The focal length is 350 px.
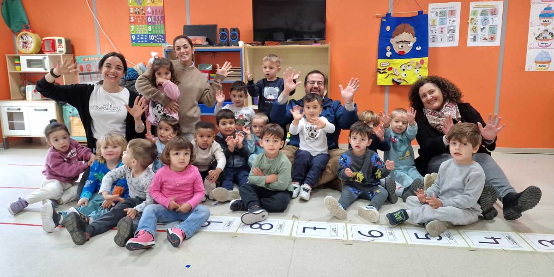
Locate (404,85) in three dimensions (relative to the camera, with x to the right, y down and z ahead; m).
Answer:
(1.66, -0.69, 4.54)

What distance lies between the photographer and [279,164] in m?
2.55

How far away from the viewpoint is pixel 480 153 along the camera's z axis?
8.89 ft

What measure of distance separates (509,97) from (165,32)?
15.2 ft

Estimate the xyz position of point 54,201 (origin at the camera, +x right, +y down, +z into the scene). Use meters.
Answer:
(-1.72, 0.49, 2.69)

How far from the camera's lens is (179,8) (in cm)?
484

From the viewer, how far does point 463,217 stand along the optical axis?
2.17m

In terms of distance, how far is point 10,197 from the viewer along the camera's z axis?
2910 mm

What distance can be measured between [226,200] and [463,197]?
1661 millimetres

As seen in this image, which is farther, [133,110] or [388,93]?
[388,93]

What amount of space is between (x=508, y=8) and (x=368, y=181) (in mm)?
3219

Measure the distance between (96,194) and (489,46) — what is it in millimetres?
4585

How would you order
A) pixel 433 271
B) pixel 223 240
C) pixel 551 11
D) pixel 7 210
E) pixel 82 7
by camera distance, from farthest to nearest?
pixel 82 7 → pixel 551 11 → pixel 7 210 → pixel 223 240 → pixel 433 271

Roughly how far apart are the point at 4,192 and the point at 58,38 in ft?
9.20

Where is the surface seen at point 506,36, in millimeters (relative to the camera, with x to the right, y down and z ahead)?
(2799, -1243, 4254)

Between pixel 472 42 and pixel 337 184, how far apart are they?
9.10 ft

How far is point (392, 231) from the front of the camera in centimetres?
219

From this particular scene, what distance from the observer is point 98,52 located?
202 inches

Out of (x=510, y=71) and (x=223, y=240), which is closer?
(x=223, y=240)

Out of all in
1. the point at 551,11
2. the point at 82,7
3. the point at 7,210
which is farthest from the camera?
the point at 82,7

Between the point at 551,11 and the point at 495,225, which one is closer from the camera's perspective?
the point at 495,225

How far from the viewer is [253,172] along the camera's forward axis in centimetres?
258

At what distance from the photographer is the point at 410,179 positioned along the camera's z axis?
9.45 feet
